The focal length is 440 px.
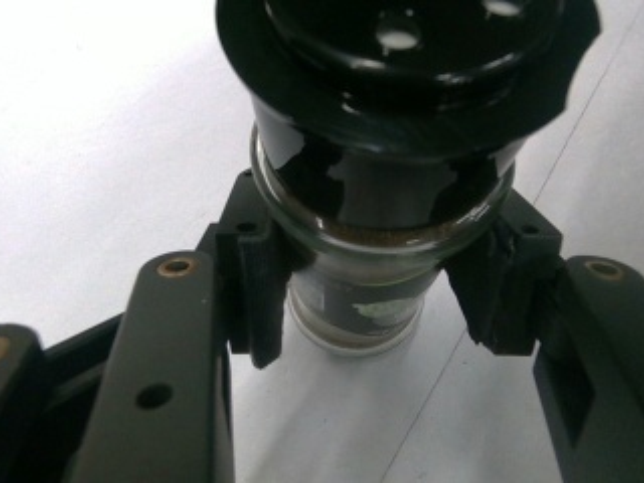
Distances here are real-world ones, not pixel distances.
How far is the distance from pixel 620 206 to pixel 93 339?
16.9cm

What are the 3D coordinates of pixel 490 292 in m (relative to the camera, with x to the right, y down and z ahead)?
(0.025, 0.007, 0.063)

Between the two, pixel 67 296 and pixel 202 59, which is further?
pixel 202 59

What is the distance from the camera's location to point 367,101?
37 millimetres

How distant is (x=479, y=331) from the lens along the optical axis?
0.068m

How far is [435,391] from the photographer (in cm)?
12.6

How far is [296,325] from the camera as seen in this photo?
0.135 metres

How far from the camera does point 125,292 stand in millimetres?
142

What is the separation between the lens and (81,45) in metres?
0.190

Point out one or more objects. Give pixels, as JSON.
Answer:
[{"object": "small glass jar", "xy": [365, 272]}]

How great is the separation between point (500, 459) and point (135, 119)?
0.171m

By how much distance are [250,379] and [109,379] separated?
96 mm

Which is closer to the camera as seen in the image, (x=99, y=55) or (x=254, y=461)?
(x=254, y=461)

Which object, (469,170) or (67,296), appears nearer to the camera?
(469,170)

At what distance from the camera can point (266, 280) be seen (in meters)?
0.062

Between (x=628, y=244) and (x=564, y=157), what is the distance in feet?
0.128

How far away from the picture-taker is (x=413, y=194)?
46 millimetres

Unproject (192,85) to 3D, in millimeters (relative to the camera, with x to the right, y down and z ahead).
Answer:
(-53, -64, 179)
